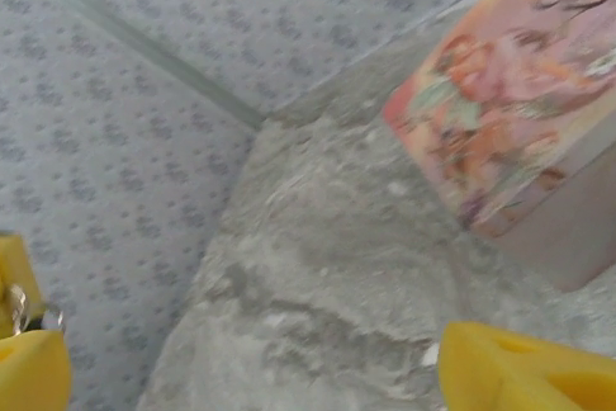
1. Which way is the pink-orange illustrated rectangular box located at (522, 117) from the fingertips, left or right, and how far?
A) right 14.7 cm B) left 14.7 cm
A)
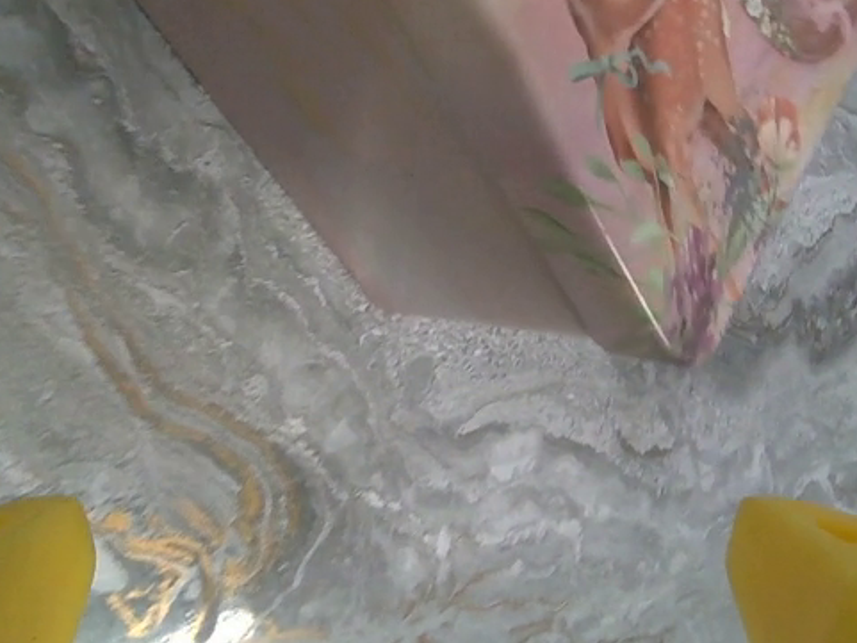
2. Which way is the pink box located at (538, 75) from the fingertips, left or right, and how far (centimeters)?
right 1.9 cm
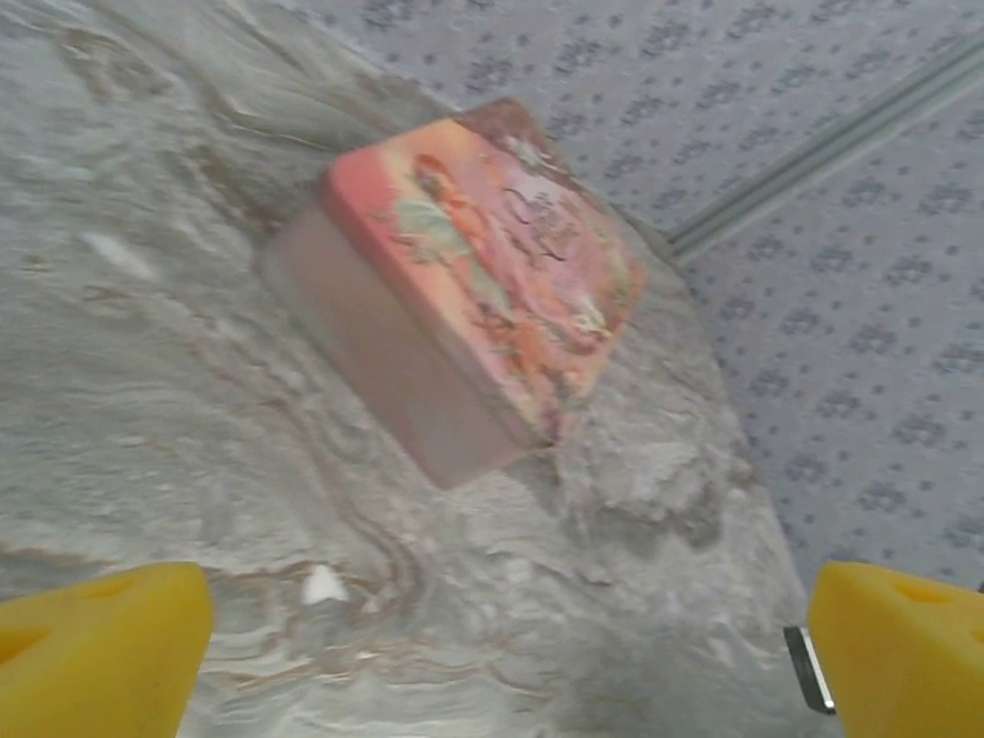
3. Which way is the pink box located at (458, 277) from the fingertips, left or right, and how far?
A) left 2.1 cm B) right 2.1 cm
A)
